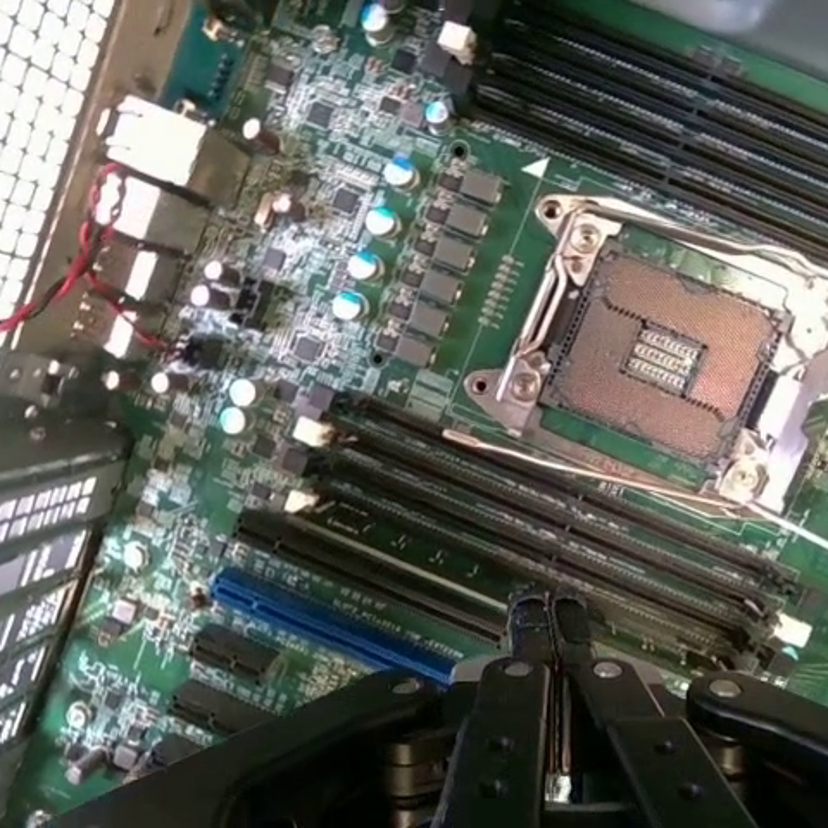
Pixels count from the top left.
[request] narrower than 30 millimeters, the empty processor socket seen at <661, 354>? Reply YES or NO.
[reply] NO.
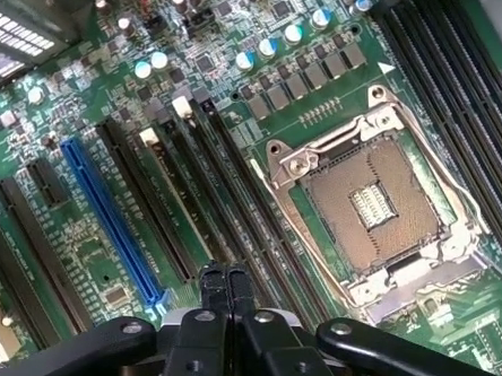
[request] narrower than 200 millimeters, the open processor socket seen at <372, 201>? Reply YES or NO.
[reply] YES.
